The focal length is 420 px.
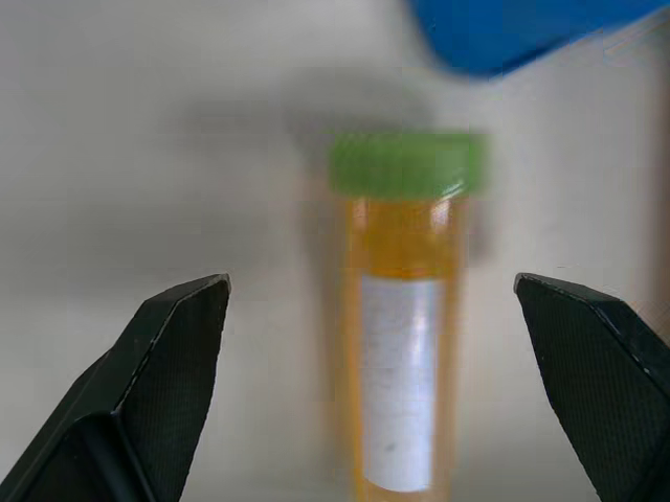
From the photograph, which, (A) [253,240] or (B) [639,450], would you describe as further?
(A) [253,240]

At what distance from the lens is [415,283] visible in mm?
98

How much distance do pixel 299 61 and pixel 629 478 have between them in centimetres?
10.6

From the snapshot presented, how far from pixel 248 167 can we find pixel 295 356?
0.056 metres

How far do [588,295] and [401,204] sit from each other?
0.135 feet

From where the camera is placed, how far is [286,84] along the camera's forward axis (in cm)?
10.4

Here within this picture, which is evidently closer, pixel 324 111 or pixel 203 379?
pixel 203 379

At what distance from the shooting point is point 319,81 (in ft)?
0.341

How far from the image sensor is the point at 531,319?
0.304 feet

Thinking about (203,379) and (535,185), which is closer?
(203,379)

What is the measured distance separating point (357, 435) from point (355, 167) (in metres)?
0.075

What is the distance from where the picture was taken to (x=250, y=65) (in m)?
0.103

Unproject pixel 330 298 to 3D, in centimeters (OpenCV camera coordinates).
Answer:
(-0.2, 1.3, 12.0)

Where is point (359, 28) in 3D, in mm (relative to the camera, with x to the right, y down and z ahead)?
(6, -55, 101)

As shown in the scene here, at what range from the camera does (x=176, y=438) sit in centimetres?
6.9

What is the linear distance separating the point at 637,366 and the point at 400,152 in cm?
5.7

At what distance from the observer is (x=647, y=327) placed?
67 mm

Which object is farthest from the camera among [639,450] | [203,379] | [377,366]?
[377,366]

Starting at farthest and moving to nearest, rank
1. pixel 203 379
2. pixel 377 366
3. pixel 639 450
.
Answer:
pixel 377 366 → pixel 203 379 → pixel 639 450

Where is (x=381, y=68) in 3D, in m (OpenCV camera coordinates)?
(0.011, -0.046, 0.103)

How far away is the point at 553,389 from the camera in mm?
83

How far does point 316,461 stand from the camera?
0.133m
